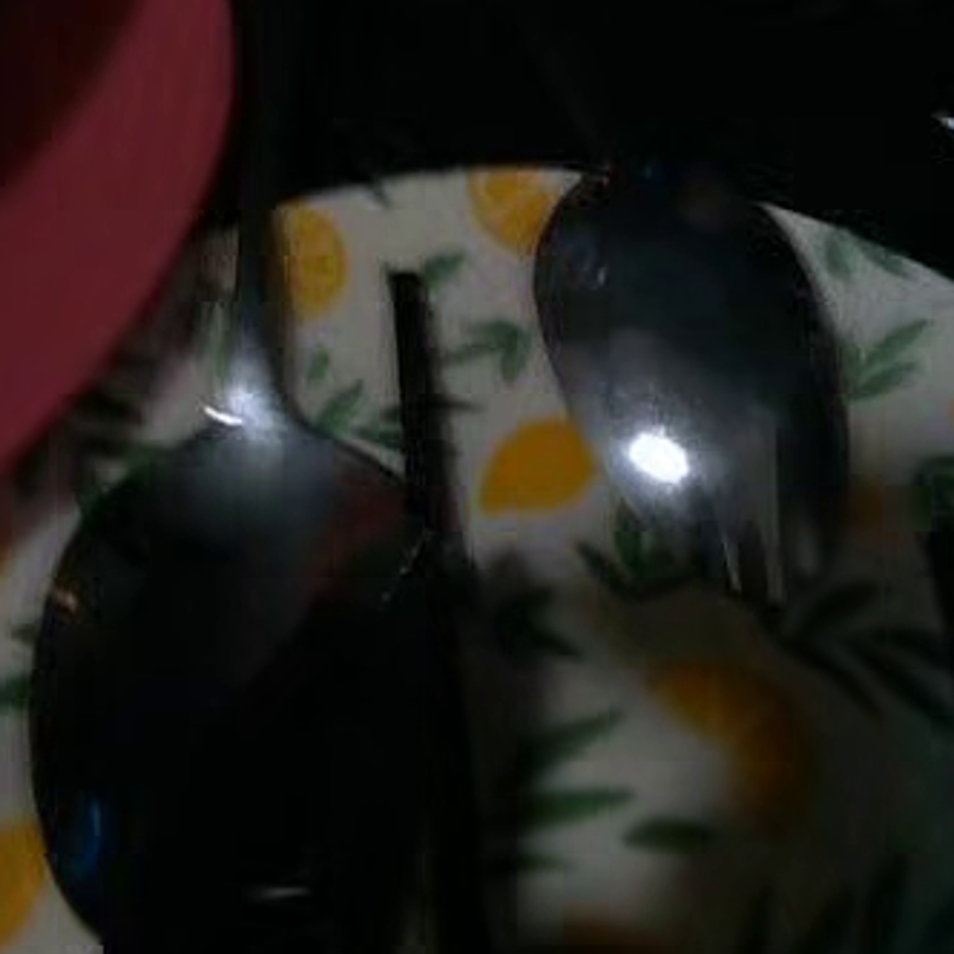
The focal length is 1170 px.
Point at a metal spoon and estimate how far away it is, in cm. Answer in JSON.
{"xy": [682, 380], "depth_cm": 16.0}
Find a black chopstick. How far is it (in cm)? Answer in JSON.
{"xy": [423, 492], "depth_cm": 15.0}
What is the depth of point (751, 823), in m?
0.133
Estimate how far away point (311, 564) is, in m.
0.138
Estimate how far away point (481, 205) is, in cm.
17.4
